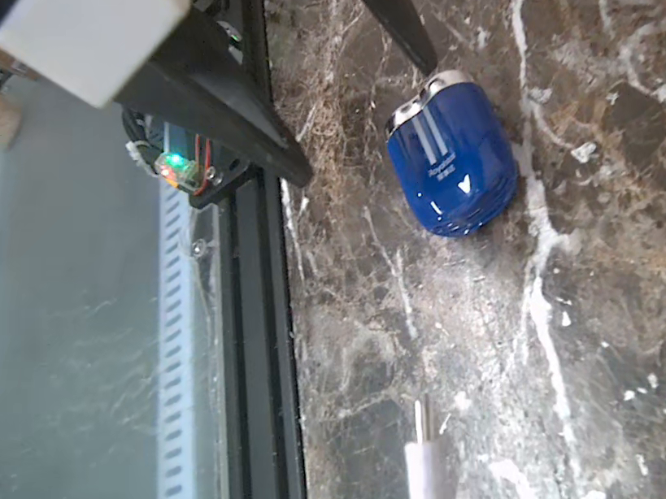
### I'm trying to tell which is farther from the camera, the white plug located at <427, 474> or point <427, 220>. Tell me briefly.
I think point <427, 220>.

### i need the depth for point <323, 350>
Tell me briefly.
31.3 cm from the camera.

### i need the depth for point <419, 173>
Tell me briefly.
I'd estimate 25.5 cm.

